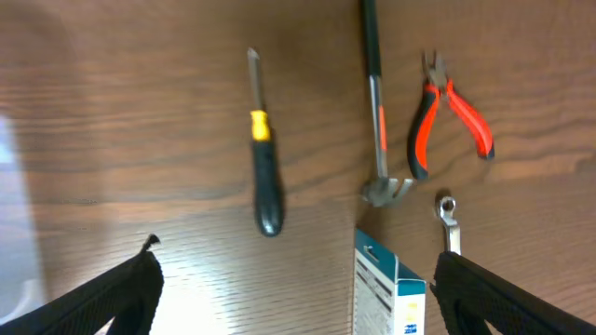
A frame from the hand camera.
How far off are the gripper fingertips from the silver wrench seen at [445, 203], in centimeters? No need to be exact. Don't use digits.
=> Twenty-two centimetres.
How far off are the gripper fingertips from the blue-and-white cardboard box seen at [389, 288], in centimeters? No need to be exact. Don't use digits.
=> Thirteen centimetres.
